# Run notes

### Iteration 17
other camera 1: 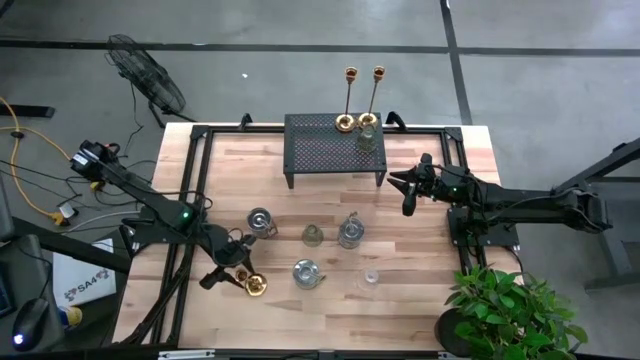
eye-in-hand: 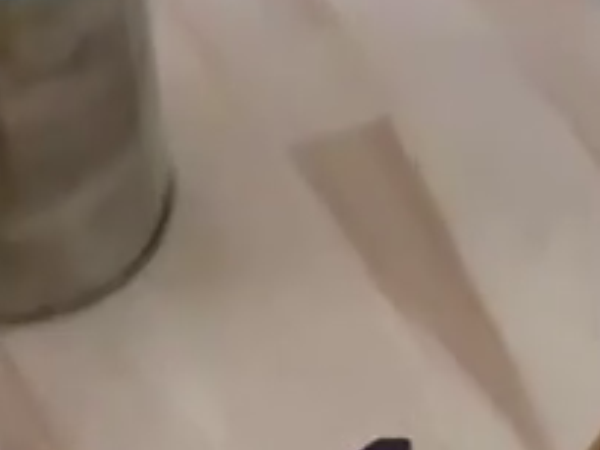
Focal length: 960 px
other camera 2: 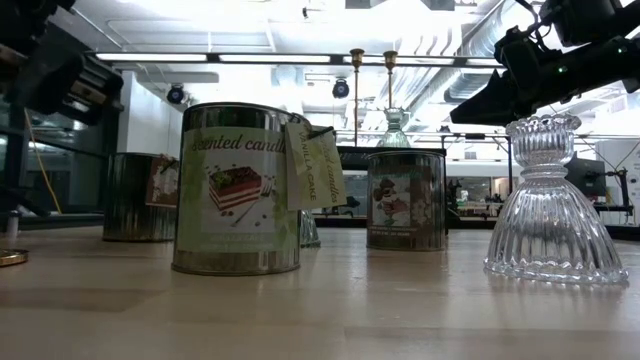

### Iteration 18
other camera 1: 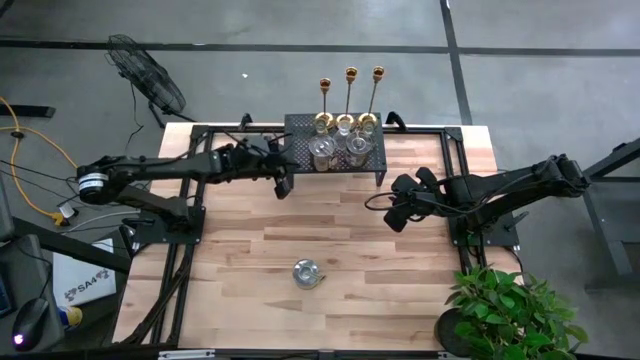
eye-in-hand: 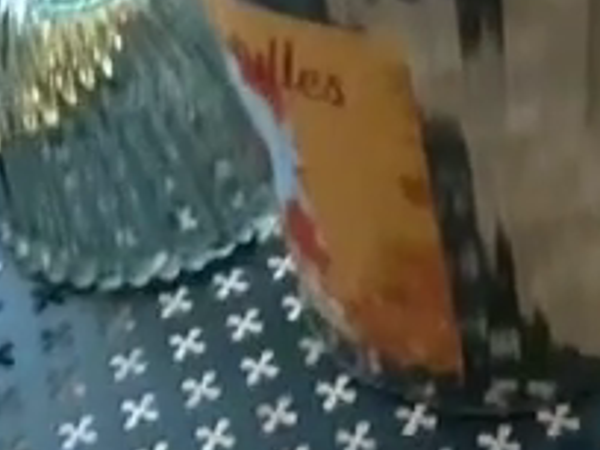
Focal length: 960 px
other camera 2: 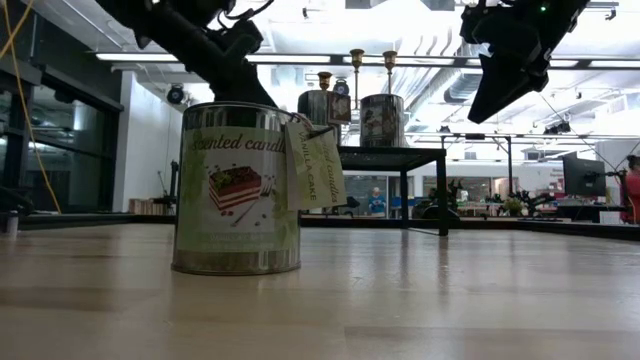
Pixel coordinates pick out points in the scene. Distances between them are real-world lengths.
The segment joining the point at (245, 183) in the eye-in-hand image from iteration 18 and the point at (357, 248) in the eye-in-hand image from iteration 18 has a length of 6.3 cm.
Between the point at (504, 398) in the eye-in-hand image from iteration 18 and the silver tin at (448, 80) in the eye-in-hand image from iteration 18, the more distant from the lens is the point at (504, 398) in the eye-in-hand image from iteration 18.
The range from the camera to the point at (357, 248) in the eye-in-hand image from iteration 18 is 15.0 cm.
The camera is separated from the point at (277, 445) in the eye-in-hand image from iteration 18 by 16.9 cm.
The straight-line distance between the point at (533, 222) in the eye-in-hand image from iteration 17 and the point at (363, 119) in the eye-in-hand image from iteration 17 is 5.9 cm.
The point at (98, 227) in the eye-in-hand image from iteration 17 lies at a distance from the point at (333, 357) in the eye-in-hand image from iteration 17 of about 6.1 cm.
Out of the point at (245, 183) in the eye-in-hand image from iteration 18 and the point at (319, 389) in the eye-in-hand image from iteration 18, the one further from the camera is the point at (245, 183) in the eye-in-hand image from iteration 18.
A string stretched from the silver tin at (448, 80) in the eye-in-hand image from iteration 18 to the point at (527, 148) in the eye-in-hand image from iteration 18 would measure 1.5 cm.
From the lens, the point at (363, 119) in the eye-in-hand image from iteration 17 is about 28.9 cm away.
